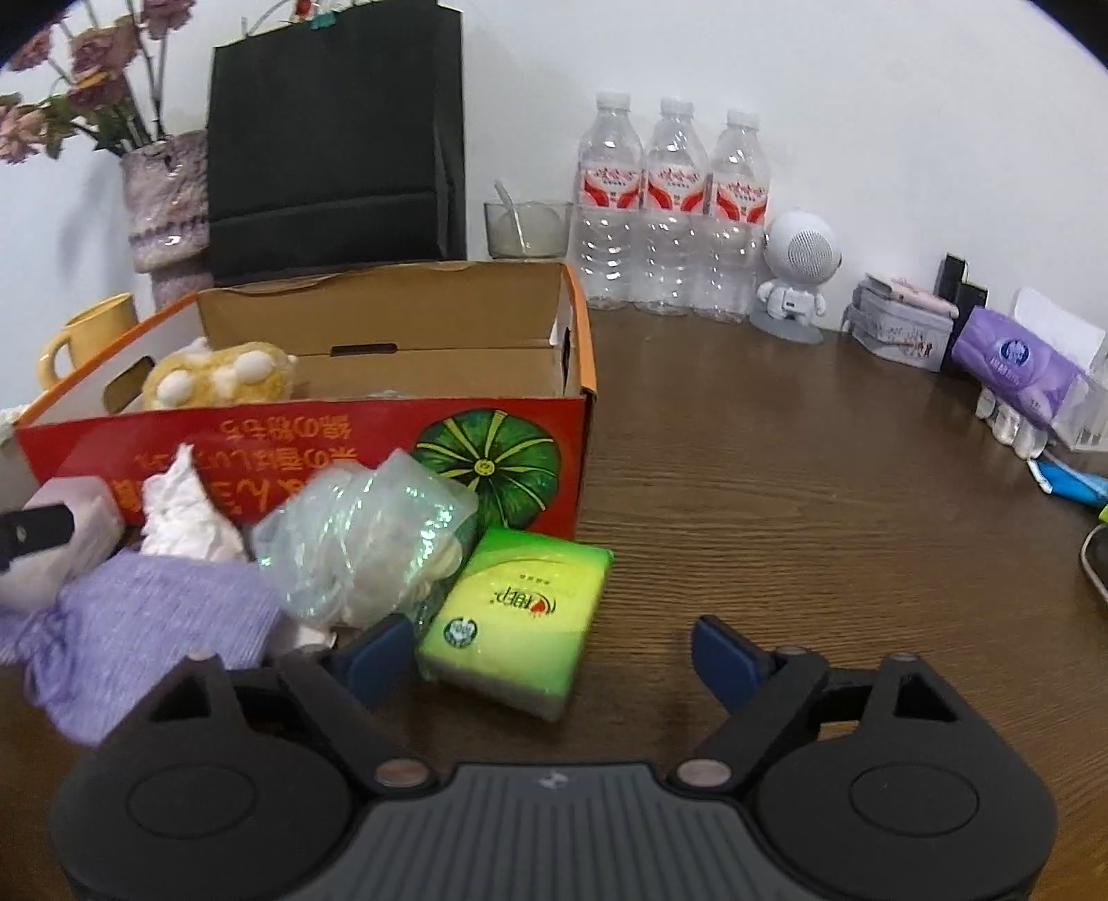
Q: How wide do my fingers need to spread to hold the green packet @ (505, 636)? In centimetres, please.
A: about 4.7 centimetres
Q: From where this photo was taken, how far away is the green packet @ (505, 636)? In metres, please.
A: about 0.160 metres
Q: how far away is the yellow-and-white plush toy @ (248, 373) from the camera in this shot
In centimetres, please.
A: about 26.2 centimetres
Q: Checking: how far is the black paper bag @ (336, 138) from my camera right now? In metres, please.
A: about 0.343 metres
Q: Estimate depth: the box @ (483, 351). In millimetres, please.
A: about 391 millimetres
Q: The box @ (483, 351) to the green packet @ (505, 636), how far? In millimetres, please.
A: about 284 millimetres
